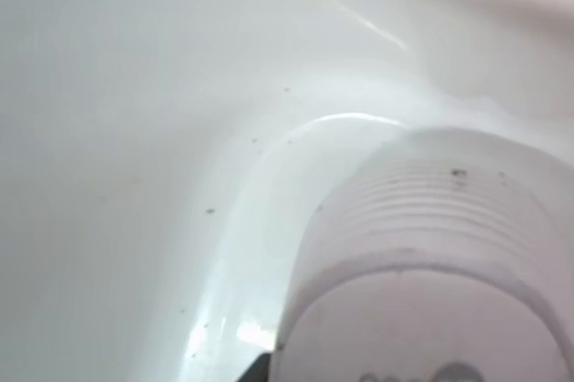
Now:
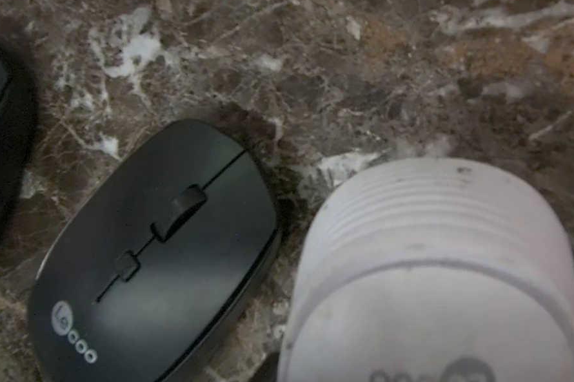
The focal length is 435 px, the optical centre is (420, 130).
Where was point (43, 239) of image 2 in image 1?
out of view
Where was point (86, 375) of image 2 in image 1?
out of view
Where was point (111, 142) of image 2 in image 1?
out of view
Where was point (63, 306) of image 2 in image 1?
out of view
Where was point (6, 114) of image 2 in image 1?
out of view
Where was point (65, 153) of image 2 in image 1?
out of view
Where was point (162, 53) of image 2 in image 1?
out of view
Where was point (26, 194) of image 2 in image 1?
out of view
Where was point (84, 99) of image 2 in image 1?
out of view
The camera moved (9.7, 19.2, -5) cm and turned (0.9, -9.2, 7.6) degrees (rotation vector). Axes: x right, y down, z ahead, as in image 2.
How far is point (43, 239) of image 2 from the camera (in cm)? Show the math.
Same point in image 1: out of view, so can't triangulate
Depth by eye ≈ 17.3 cm
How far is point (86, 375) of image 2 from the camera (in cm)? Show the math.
Same point in image 1: out of view, so can't triangulate
Depth by eye ≈ 12.9 cm
